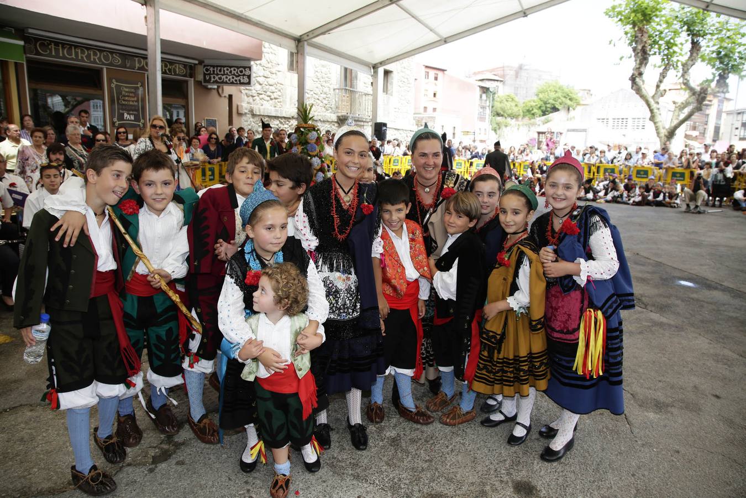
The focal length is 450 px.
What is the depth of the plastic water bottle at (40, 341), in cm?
228.5
